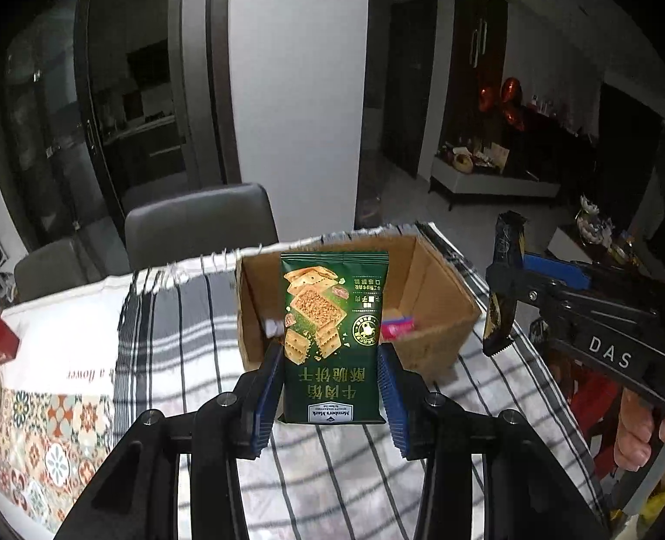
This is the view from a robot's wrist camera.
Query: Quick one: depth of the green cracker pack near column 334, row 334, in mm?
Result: about 115 millimetres
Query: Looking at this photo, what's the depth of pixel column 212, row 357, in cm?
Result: about 36 centimetres
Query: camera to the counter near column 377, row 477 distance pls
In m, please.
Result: about 0.24 metres
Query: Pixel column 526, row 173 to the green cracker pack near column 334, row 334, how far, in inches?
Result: about 126 inches
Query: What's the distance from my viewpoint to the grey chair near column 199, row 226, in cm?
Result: about 54 centimetres
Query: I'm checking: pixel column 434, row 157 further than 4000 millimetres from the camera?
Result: no
